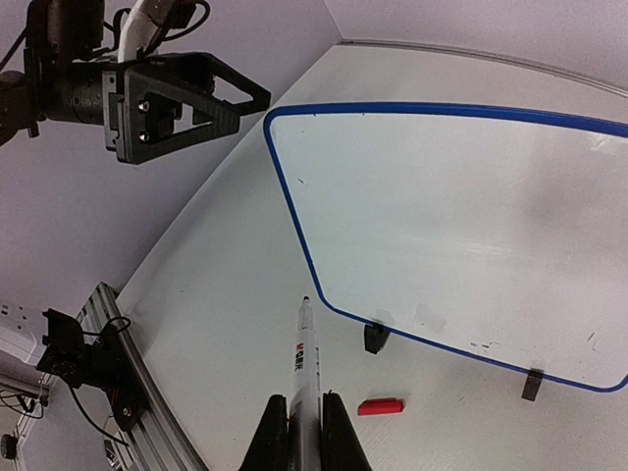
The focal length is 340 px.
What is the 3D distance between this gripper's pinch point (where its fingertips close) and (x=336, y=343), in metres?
0.258

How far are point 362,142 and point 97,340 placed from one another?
0.559 m

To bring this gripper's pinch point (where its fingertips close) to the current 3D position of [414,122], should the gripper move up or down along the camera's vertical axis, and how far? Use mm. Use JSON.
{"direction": "up", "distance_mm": 114}

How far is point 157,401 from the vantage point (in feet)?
1.322

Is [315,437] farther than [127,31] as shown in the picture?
No

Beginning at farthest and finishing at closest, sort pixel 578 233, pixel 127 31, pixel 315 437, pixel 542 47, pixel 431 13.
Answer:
pixel 431 13, pixel 542 47, pixel 127 31, pixel 578 233, pixel 315 437

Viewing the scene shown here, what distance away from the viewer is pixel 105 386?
41.7 centimetres

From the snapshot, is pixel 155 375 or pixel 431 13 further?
pixel 431 13

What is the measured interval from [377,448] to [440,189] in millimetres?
239

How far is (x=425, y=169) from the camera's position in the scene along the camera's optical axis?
18.6 centimetres

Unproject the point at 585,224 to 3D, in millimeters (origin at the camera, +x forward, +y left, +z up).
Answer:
(137, -148, 7)

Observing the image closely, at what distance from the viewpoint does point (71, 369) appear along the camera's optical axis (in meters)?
0.359

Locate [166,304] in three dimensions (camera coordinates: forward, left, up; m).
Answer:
(0.500, 0.223, -0.106)

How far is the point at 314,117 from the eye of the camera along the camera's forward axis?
0.203m

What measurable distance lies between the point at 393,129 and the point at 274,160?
9.7cm

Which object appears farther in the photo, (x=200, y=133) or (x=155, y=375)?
(x=155, y=375)

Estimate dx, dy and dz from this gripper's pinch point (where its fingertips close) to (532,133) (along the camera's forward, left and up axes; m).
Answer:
(0.038, -0.106, 0.101)

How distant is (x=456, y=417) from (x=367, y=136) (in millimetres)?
247

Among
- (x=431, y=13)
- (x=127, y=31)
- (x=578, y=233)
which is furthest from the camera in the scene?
(x=431, y=13)

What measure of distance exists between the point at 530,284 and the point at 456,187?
8.1cm

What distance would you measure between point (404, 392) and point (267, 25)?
0.658 meters

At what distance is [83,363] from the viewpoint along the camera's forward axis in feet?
1.231

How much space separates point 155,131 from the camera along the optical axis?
8.03 inches

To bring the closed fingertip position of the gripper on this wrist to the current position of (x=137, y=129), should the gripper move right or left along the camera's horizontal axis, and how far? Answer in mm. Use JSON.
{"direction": "left", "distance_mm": 112}

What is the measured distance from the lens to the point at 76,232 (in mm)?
505

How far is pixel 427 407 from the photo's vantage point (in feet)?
0.880

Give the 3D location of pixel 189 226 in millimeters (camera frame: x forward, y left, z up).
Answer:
(569, 204, 21)
